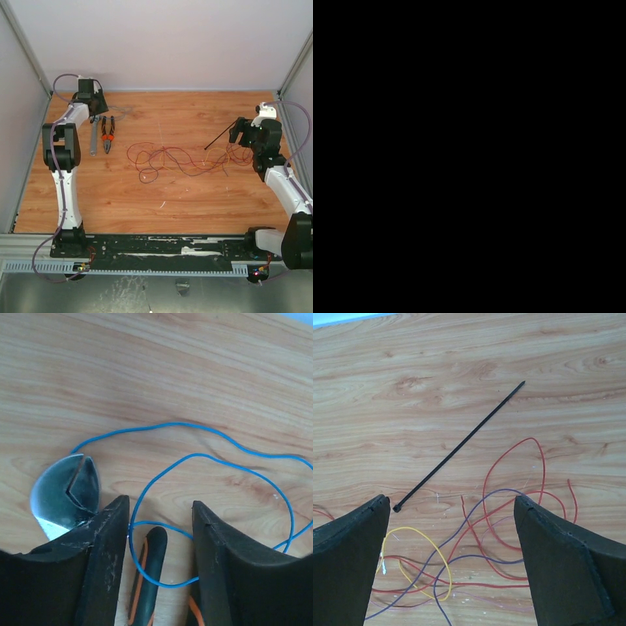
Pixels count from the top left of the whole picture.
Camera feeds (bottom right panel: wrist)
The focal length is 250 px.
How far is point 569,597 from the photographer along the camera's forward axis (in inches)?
3.24

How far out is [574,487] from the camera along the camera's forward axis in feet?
1.00

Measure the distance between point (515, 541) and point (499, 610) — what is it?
7.5cm

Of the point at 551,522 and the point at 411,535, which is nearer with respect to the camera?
the point at 551,522

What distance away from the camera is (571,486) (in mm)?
305

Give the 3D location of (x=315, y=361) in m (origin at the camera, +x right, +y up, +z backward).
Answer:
(-0.270, 0.191, -0.424)

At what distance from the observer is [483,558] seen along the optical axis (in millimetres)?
292

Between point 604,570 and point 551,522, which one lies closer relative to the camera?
point 604,570

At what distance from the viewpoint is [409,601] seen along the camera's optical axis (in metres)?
0.29

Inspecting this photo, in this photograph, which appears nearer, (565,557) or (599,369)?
(565,557)

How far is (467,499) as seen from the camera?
0.32 metres

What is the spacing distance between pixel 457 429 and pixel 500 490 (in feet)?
0.33

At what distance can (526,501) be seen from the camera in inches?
5.24

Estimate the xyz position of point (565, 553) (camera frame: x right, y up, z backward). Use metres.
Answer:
(0.031, -0.028, -0.085)

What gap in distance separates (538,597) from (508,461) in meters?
0.22

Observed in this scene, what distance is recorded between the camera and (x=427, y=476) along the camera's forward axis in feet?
1.08

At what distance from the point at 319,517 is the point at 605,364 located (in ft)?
1.44
